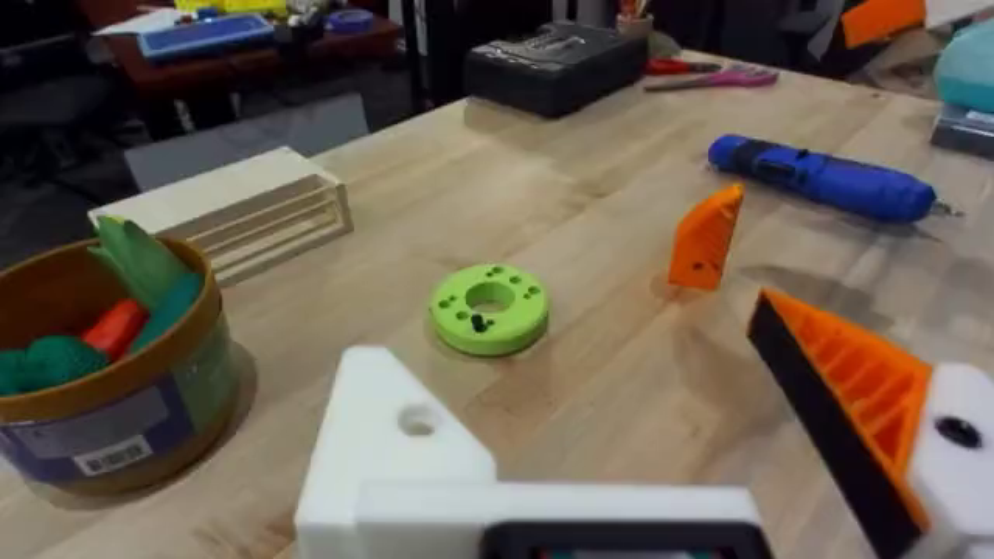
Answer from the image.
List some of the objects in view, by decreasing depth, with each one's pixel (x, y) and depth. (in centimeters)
- blue tray: [218, 34], 136.3 cm
- pink scissors: [736, 75], 83.0 cm
- black box: [564, 67], 72.3 cm
- black box: [960, 129], 62.5 cm
- blue electric screwdriver: [882, 194], 51.0 cm
- wooden box: [252, 215], 49.2 cm
- green round disc: [483, 309], 44.2 cm
- orange plastic wedge: [702, 239], 43.2 cm
- red toy vegetable: [118, 328], 34.5 cm
- green toy vegetable: [148, 269], 33.6 cm
- green toy vegetable: [53, 361], 29.2 cm
- brown round basket: [140, 420], 29.2 cm

